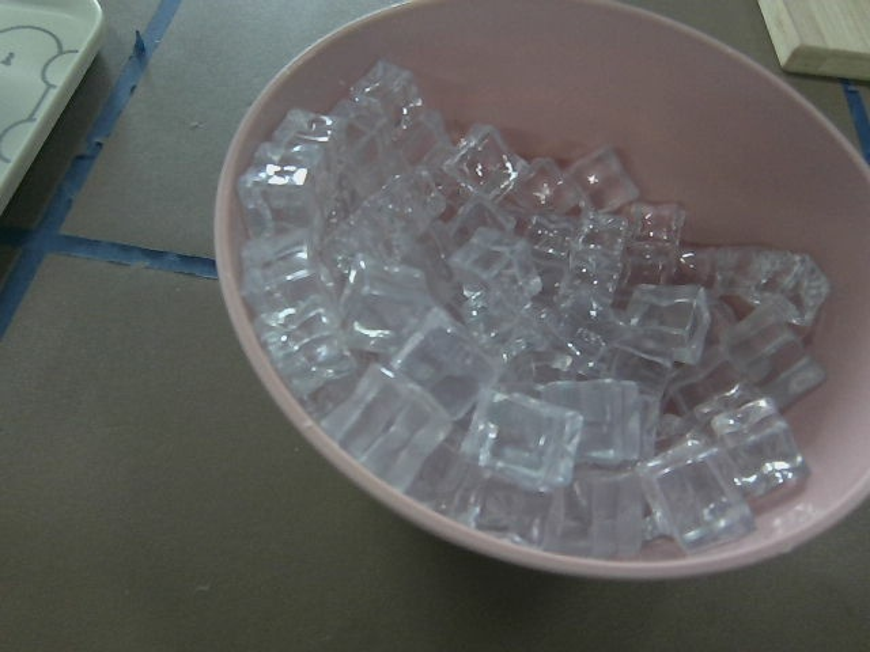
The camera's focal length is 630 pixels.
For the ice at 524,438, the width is 2.9 cm.
